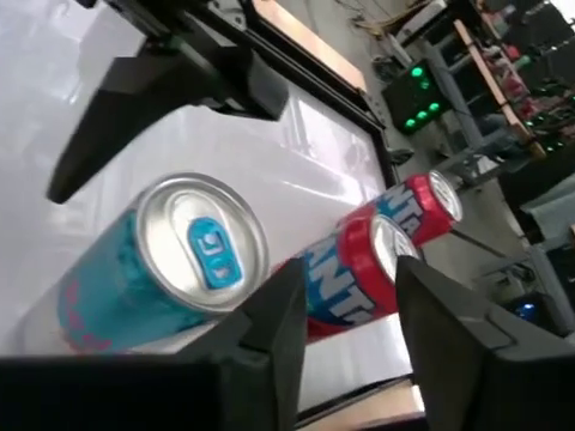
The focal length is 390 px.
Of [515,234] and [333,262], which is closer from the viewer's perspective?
[333,262]

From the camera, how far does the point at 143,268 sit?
0.391 feet

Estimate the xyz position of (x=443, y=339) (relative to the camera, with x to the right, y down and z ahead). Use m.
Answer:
(0.030, 0.024, 0.073)

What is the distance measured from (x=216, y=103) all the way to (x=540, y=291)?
385.5 cm

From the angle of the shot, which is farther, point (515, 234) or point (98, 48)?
point (515, 234)

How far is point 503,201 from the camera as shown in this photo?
14.846 ft

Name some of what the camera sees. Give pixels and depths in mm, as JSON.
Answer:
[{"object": "blue can", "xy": [165, 275], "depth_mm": 120}]

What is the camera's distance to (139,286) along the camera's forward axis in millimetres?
123

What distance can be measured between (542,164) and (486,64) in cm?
151.3

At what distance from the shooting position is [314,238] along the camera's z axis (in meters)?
0.404

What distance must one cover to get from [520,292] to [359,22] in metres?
3.086

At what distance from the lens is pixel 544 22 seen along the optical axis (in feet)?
11.099

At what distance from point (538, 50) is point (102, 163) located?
4.182 meters

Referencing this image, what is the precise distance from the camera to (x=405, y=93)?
3.387 m

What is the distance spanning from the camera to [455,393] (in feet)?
0.227

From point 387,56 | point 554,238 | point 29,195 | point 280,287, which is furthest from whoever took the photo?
point 387,56

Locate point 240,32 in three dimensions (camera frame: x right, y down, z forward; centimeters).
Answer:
(-5.7, -22.3, 47.6)

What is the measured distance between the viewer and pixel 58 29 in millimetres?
299
